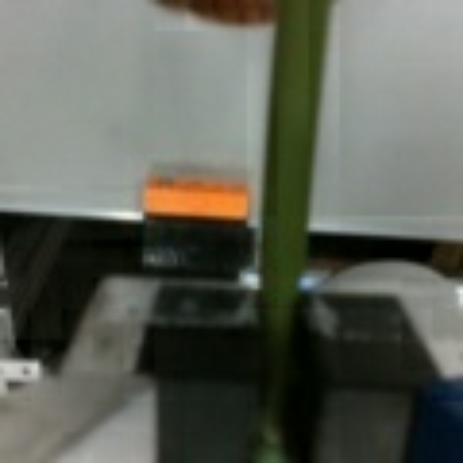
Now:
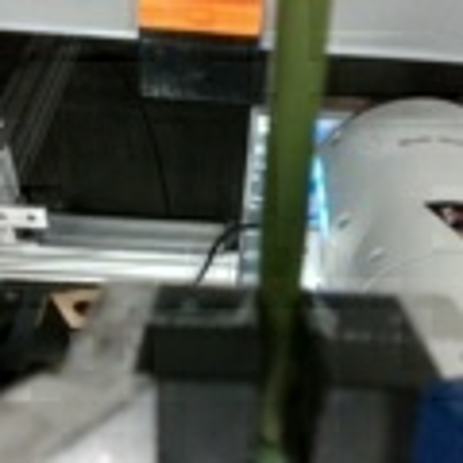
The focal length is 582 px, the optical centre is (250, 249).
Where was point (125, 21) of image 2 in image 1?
[132, 207]
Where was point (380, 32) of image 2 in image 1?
[348, 214]
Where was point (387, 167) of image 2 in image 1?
hidden
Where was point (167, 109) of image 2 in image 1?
hidden
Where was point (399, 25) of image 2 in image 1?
[364, 209]
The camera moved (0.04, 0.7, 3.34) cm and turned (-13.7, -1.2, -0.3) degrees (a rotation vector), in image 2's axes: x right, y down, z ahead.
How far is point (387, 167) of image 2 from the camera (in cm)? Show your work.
Match in image 1: hidden, so can't triangulate
Depth by eye ≈ 40.5 cm
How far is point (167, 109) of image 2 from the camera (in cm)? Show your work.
Match in image 1: hidden, so can't triangulate
Depth by eye ≈ 102.1 cm
